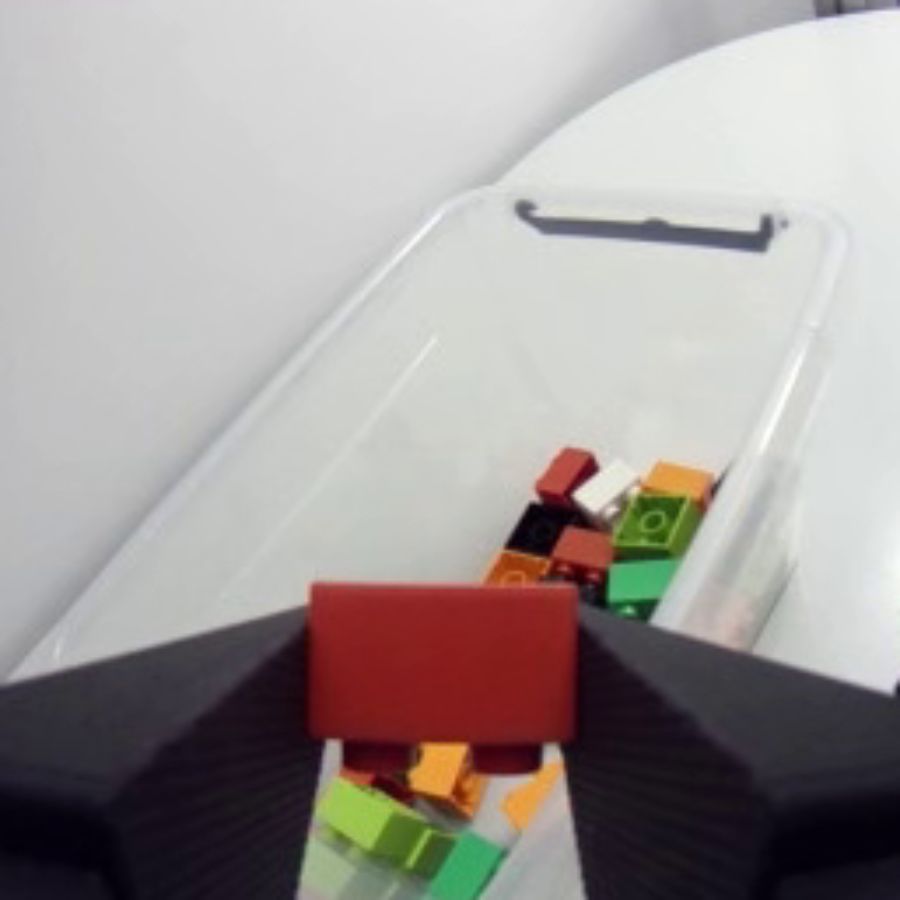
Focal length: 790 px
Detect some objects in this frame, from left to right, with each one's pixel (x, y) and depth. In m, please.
green toy block: [365, 817]; 0.274 m
orange toy block: [439, 772]; 0.312 m
green toy block: [632, 590]; 0.315 m
green toy block: [656, 523]; 0.357 m

